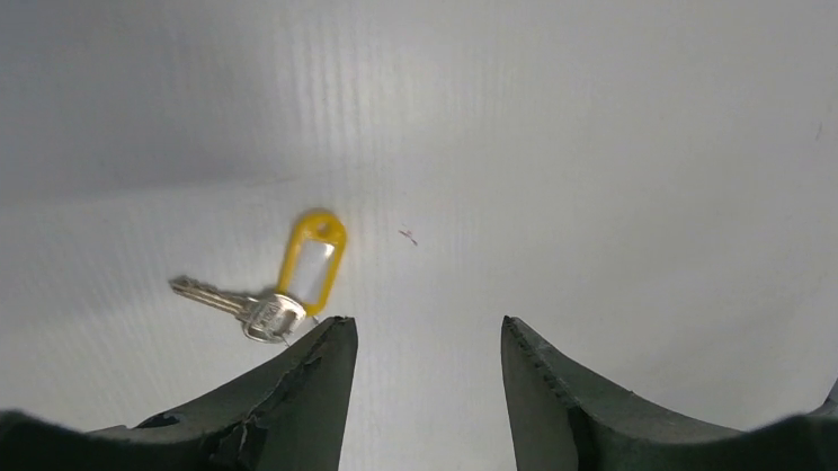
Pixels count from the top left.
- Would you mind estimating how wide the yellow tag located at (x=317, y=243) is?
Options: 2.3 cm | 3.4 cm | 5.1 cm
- 2.3 cm
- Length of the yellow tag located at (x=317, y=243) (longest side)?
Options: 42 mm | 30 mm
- 42 mm
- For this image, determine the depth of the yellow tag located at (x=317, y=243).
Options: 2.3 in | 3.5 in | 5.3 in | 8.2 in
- 8.2 in
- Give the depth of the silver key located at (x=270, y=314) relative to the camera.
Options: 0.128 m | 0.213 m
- 0.213 m
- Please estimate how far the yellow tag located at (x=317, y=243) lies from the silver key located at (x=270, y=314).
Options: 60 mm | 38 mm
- 38 mm
